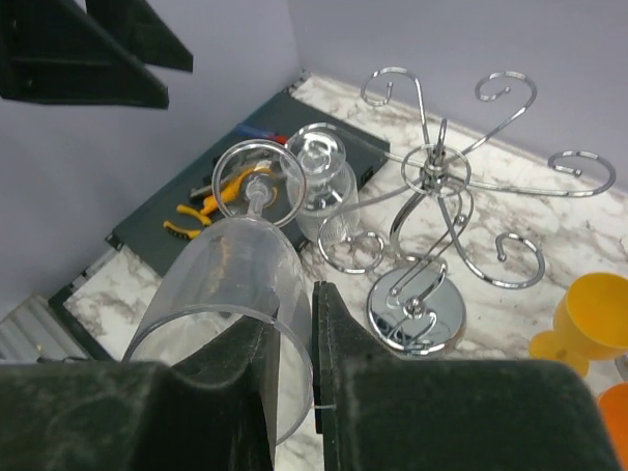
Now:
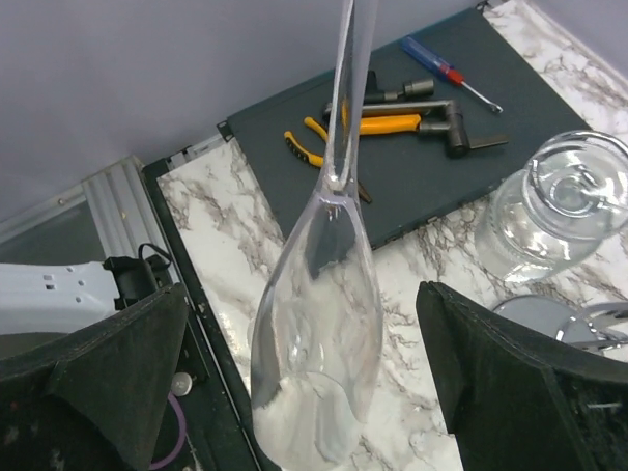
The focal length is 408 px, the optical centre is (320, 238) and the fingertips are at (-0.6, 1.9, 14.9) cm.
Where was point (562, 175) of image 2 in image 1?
[305, 154]
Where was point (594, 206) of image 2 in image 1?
[326, 161]
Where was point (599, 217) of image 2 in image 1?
[331, 167]
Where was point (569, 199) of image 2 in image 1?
[312, 164]
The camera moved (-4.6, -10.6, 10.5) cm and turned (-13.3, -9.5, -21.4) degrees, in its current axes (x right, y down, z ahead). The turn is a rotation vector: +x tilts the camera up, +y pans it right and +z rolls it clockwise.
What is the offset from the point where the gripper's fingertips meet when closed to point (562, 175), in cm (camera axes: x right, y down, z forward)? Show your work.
In image 1: (305, 154)
Lens distortion: small
Corrected for the turn = (305, 154) rotated by (13.3, 9.5, 21.4) degrees = (427, 62)
Parallax in x = 427 − 562 = -135 px
Pixels from centre = 427 − 320 = 107 px
Depth = (focal length × move right − pixels from centre × move ahead) ÷ parallax = (408 × (-4.6) − 107 × 10.5) ÷ (-135) = (-1876.8 − 1123.5) ÷ (-135) = -3000.3 ÷ (-135) = 22.2 cm
Right of the camera ≈ 13.3 cm
Down from the camera ≈ -3.5 cm
Offset = (right, down, depth) − fingertips = (13.3, -3.5, 22.2) − (-0.6, 1.9, 14.9) = (13.9, -5.4, 7.3) cm
Would closing now pinch that exact spot? no
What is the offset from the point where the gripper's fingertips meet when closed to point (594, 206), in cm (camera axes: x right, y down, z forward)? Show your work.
In image 1: (326, 161)
Lens distortion: small
Corrected for the turn = (326, 161) rotated by (13.3, 9.5, 21.4) degrees = (446, 77)
Parallax in x = 446 − 594 = -148 px
Pixels from centre = 446 − 320 = 126 px
Depth = (focal length × move right − pixels from centre × move ahead) ÷ parallax = (408 × (-4.6) − 126 × 10.5) ÷ (-148) = (-1876.8 − 1323) ÷ (-148) = -3199.8 ÷ (-148) = 21.6 cm
Right of the camera ≈ 14.7 cm
Down from the camera ≈ -1.7 cm
Offset = (right, down, depth) − fingertips = (14.7, -1.7, 21.6) − (-0.6, 1.9, 14.9) = (15.3, -3.6, 6.7) cm
Would closing now pinch that exact spot? no
